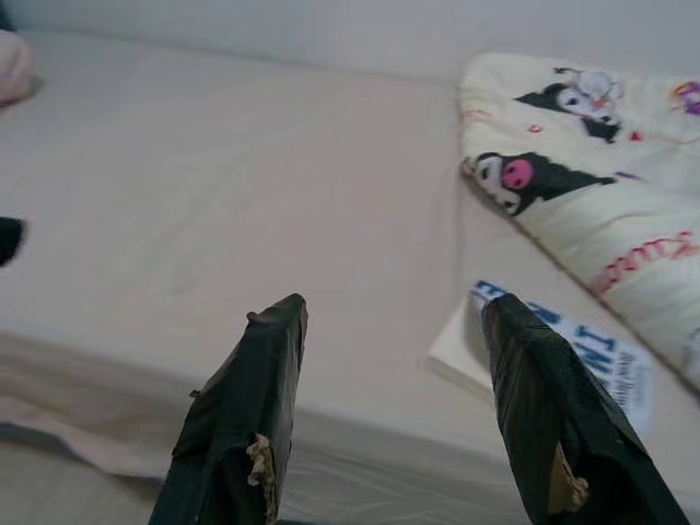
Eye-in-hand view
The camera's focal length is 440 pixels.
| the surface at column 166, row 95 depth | 36.3 inches |
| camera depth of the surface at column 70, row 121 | 33.2 inches |
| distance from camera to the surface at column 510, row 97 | 32.7 inches |
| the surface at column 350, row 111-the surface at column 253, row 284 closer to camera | The surface at column 253, row 284 |
